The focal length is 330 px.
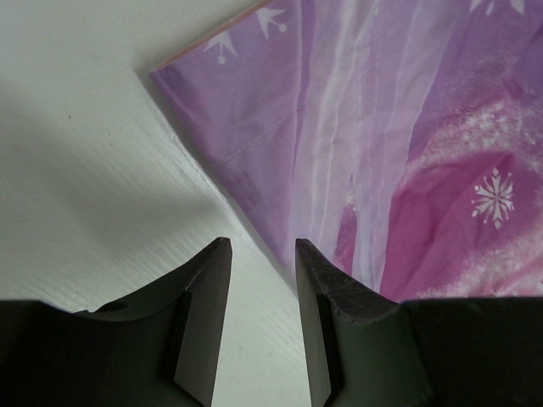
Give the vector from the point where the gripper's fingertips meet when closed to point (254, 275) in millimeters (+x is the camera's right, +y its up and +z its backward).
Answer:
(-5, -22, -36)

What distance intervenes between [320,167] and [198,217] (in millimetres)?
74

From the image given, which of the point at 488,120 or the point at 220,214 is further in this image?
the point at 488,120

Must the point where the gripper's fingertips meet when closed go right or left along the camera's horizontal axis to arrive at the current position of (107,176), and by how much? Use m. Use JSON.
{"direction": "left", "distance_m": 0.063}

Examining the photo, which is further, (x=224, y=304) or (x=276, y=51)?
(x=276, y=51)

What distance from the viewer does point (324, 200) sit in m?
0.198

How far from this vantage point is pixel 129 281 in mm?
151

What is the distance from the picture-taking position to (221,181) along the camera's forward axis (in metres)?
0.164

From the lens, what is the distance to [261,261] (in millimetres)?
186

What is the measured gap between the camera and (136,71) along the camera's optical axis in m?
0.132

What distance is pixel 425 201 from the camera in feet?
0.823

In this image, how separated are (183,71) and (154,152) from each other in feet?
0.120

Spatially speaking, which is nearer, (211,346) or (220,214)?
(211,346)

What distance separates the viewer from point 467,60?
235 millimetres

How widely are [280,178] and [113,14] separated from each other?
0.102 meters

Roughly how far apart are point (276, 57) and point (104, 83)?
80 mm

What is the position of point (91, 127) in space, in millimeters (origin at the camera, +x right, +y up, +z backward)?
(-71, 32, -129)

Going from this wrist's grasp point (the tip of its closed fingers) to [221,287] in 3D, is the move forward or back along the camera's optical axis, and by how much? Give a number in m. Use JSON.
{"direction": "back", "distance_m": 0.023}

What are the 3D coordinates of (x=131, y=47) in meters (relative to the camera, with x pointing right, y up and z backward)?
(-0.056, 0.063, -0.129)

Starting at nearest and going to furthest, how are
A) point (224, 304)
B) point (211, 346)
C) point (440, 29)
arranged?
point (211, 346)
point (224, 304)
point (440, 29)

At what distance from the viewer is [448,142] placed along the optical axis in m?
0.249

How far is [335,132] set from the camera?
19.0cm

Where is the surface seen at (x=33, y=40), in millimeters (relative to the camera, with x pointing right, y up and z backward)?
(-83, 58, -113)

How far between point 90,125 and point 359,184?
0.150 meters

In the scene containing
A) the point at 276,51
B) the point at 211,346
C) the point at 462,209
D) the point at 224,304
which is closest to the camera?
the point at 211,346

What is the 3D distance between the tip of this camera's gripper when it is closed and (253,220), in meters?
0.028
